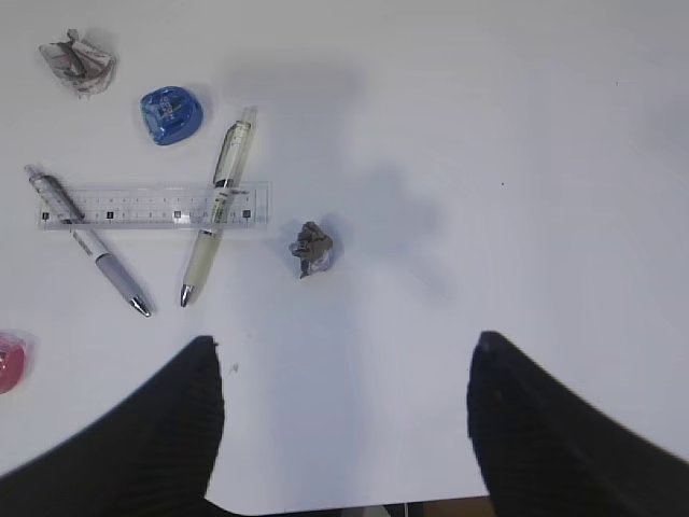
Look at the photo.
the blue sharpener depth along approach from fingertips (mm)	286
the ruler depth from viewpoint (mm)	385
the ruler left-right relation to gripper	left
the blue sharpener side-to-side offset from the fingertips (mm; count right as positive)	-117
